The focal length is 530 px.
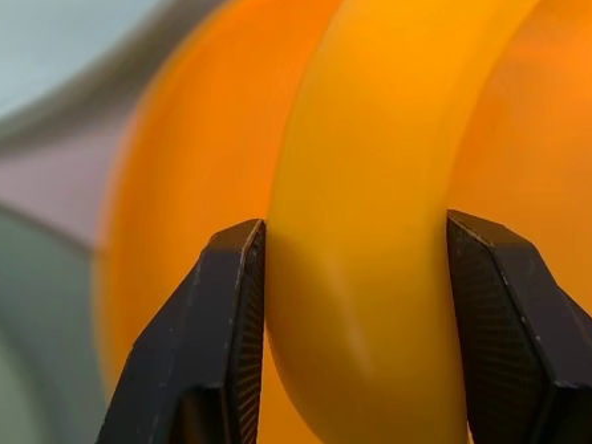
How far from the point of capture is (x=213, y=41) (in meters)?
0.144

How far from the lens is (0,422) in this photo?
130mm

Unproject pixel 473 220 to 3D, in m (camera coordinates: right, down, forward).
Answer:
(0.031, 0.000, 0.091)

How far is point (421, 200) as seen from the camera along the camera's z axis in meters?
0.089

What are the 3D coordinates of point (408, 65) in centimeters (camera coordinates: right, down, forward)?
(2.0, -2.7, 9.0)

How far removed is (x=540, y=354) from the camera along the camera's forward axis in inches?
2.47

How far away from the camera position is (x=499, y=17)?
0.313 feet

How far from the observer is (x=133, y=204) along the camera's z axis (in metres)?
0.140

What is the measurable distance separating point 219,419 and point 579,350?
0.145 feet

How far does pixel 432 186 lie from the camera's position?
0.090 meters

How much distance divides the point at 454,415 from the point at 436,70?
0.188 feet

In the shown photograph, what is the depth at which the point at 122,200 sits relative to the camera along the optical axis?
14.1cm

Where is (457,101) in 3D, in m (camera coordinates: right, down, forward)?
(0.029, -0.022, 0.093)

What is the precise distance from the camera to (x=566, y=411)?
2.43 inches

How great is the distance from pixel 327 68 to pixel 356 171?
22 mm

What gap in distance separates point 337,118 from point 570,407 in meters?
0.055

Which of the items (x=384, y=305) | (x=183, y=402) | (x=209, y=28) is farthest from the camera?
(x=209, y=28)

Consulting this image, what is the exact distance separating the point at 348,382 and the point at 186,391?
0.101 feet

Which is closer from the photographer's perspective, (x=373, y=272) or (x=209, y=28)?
(x=373, y=272)

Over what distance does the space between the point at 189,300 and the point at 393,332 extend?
0.106 feet

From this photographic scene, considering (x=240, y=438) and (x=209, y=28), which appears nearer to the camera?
(x=240, y=438)

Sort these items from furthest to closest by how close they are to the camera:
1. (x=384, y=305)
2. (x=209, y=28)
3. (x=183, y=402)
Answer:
(x=209, y=28) > (x=384, y=305) > (x=183, y=402)

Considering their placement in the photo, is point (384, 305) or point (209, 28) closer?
point (384, 305)
